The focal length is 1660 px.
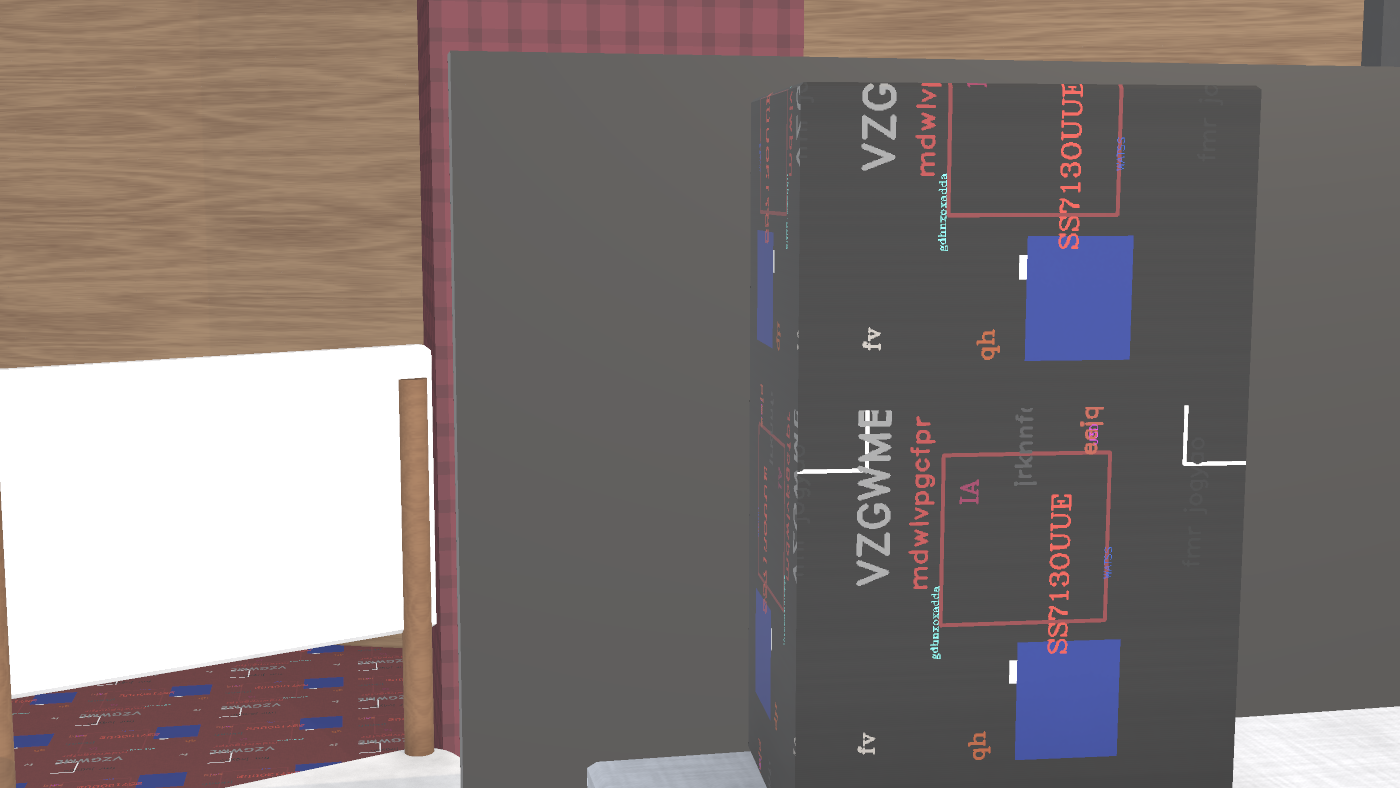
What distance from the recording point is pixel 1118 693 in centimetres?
33.9

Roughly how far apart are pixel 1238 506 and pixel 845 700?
0.089m

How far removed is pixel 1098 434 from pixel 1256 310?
1.589 ft

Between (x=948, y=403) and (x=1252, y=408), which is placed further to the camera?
(x=1252, y=408)

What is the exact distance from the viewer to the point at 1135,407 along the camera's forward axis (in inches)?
13.06

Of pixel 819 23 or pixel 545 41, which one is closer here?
pixel 545 41

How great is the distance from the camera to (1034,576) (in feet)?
1.094

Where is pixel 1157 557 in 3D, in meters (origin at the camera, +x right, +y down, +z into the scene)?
(0.093, 0.033, 0.336)

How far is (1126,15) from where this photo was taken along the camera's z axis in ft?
10.550

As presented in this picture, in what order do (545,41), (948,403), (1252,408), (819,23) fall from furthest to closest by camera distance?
1. (819,23)
2. (545,41)
3. (1252,408)
4. (948,403)

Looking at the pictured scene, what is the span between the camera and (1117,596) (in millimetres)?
336

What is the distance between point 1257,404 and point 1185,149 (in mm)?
490

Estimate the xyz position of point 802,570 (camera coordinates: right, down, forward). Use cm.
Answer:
(2.0, 3.5, 32.8)

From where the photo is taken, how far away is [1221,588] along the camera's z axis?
1.111ft

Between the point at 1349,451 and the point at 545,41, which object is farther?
the point at 545,41

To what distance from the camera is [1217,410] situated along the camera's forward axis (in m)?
0.334

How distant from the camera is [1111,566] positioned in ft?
1.100

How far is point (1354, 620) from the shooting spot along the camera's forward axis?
80.9cm

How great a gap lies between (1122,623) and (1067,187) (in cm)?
8.9

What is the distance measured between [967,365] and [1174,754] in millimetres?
93

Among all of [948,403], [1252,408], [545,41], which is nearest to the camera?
[948,403]

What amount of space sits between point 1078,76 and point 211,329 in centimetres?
310.9

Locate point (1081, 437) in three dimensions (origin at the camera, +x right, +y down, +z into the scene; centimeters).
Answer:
(7.6, 0.9, 33.1)
